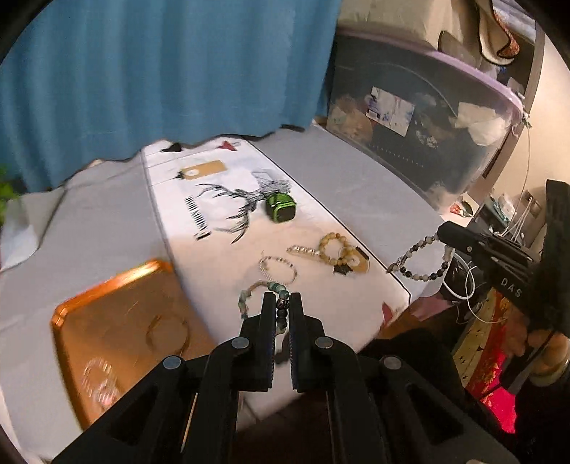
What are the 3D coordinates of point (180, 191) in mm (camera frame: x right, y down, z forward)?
(-228, -90, 445)

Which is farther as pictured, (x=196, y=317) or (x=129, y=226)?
(x=129, y=226)

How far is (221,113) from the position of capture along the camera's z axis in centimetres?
55.2

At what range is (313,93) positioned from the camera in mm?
641

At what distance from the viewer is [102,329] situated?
22.1 cm

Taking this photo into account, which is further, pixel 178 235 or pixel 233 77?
pixel 233 77

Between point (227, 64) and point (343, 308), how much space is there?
622mm

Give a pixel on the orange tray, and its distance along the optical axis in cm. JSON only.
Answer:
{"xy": [114, 331], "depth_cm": 22.5}

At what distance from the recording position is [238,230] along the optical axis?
1.291ft

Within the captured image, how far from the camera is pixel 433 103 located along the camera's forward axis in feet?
1.394

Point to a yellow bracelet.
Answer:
(335, 249)

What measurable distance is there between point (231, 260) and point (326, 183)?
1.047 feet

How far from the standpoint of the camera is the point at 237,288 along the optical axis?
0.314 metres

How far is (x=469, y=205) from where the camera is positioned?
0.671 meters

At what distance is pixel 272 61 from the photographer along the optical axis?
47.5 centimetres

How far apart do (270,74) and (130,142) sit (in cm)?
42.6

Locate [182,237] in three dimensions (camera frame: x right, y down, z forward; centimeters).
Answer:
(-17.9, 0.9, 36.2)

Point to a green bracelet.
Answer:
[281,309]

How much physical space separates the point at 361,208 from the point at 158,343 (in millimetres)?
479

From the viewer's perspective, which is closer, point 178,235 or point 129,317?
point 129,317
